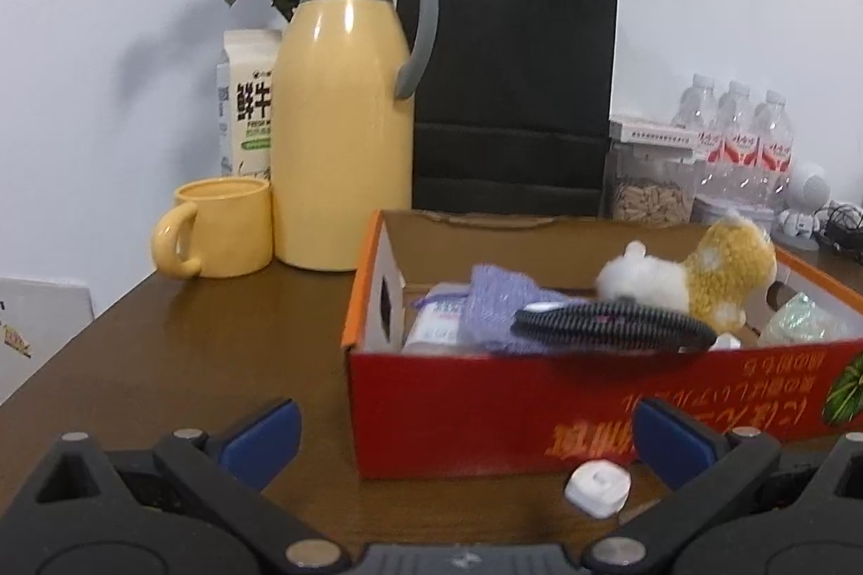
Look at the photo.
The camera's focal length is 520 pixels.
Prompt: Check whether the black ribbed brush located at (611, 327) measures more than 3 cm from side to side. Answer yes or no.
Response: No

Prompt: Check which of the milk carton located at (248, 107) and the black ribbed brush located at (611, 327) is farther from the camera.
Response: milk carton

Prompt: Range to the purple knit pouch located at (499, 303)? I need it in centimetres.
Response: 29.9

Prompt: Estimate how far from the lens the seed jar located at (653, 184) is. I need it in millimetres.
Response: 590

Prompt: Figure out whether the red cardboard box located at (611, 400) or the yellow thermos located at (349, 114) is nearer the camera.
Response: red cardboard box

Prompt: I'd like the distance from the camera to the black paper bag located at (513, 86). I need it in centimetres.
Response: 56.5

